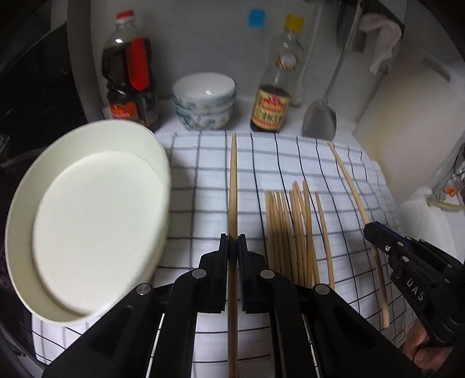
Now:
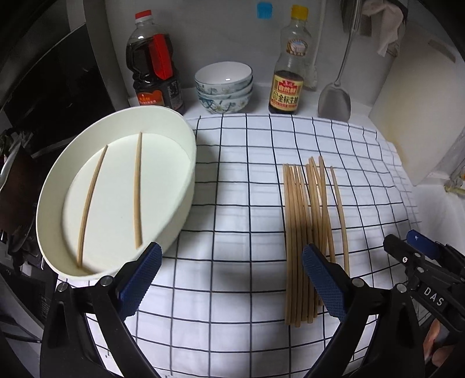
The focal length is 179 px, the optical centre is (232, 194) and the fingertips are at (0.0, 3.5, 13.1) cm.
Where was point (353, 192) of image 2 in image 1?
[339, 217]
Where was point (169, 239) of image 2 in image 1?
[144, 279]
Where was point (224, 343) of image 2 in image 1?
out of view
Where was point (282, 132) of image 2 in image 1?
[265, 153]
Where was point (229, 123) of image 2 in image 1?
[207, 142]
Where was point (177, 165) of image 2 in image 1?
[149, 190]
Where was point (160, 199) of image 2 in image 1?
[131, 231]
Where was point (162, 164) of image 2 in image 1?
[133, 188]
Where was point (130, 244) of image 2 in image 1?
[108, 284]
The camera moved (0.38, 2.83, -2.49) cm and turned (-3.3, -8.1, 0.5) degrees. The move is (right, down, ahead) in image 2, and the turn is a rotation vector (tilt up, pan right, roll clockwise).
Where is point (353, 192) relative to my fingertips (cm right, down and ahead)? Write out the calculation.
Same point in image 1: (339, 217)
Lens distortion: too large to triangulate
Depth by eye: about 26.4 cm
Right of the camera: about 21.5 cm
Down from the camera: about -0.4 cm
Offset = (right, down, depth) - fingertips = (21.5, -0.4, 26.4) - (0.0, 3.5, 13.1) = (21.5, -3.9, 13.3) cm
Would closing now pinch that exact spot? no
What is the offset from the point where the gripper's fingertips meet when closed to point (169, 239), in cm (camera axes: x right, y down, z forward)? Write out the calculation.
Same point in image 1: (144, 279)
Lens distortion: too large to triangulate
Depth by eye: about 18.0 cm
Right of the camera: about -6.8 cm
Down from the camera: about 4.8 cm
Offset = (right, down, depth) - fingertips = (-6.8, 4.8, 18.0) - (0.0, 3.5, 13.1) = (-6.8, 1.3, 4.9) cm
Would closing now pinch that exact spot? no
